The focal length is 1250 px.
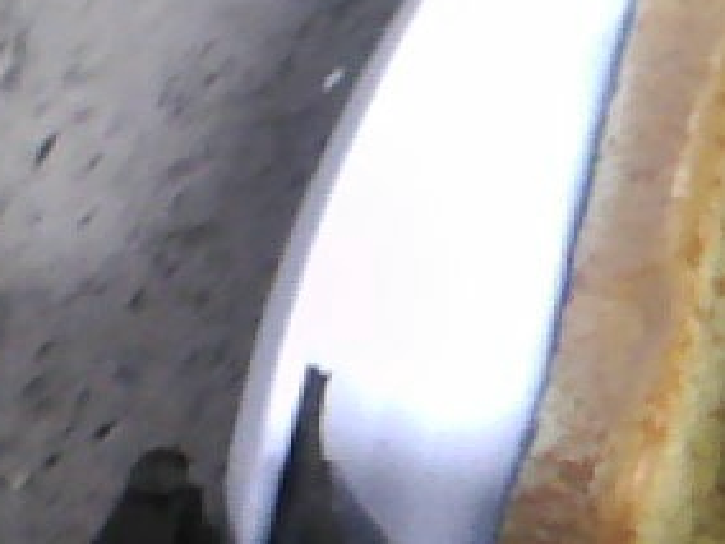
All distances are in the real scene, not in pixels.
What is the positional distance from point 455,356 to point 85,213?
1.77 inches

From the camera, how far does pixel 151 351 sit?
0.476 feet

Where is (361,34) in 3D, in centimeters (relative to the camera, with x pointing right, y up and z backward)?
(0.0, 3.0, -15.7)

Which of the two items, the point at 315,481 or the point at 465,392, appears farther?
the point at 465,392

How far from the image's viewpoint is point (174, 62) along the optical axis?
0.477 feet

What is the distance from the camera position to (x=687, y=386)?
14.1cm

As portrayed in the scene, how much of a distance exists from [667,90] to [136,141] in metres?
0.06

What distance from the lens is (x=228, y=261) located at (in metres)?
0.15

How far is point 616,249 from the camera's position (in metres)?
0.15

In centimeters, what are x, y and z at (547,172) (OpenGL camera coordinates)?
(2.1, 1.2, -14.8)

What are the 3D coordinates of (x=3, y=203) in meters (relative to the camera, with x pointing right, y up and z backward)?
(-0.040, 0.008, -0.136)

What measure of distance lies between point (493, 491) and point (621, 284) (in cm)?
2.8

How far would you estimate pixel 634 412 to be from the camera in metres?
0.14

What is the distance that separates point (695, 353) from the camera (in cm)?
14.2

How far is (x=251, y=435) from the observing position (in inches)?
4.37

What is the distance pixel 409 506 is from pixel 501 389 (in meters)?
0.02

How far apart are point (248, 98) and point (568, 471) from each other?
0.187 feet

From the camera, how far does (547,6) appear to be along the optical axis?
0.15 m

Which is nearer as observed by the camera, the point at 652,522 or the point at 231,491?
the point at 231,491
